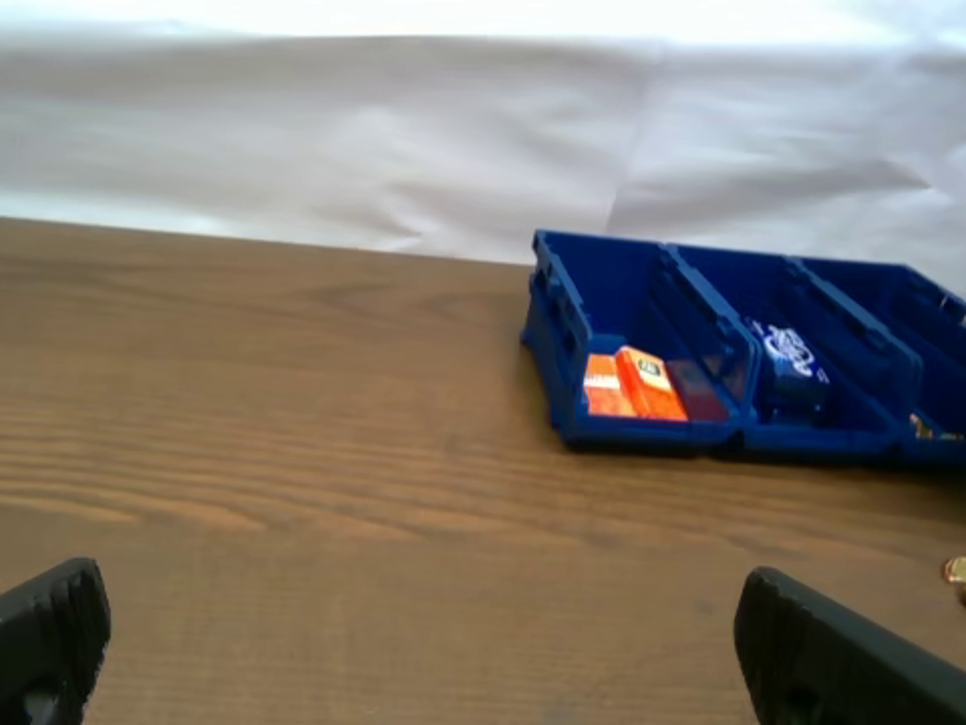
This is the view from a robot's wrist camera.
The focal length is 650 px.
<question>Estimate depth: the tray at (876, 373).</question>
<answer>39.1cm</answer>
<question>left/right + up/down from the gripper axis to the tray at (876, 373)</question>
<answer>26.4cm right, 10.6cm down</answer>
